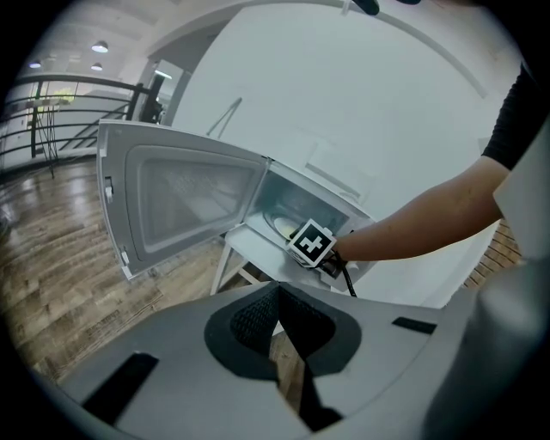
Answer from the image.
Tell me which of the white stand at x=244, y=253 and pixel x=204, y=267 sits nearer to the lens.
Answer:
The white stand at x=244, y=253
How far from pixel x=366, y=127 is the white stand at x=244, y=253 (inches)? A rough figure will do.
Answer:
About 31 inches
Who's farther from the camera here, pixel x=259, y=98 or pixel x=366, y=127?
Answer:
Pixel x=259, y=98
How do pixel x=214, y=277 and pixel x=220, y=249 compare, which is closer to the camera?
Answer:
Pixel x=214, y=277
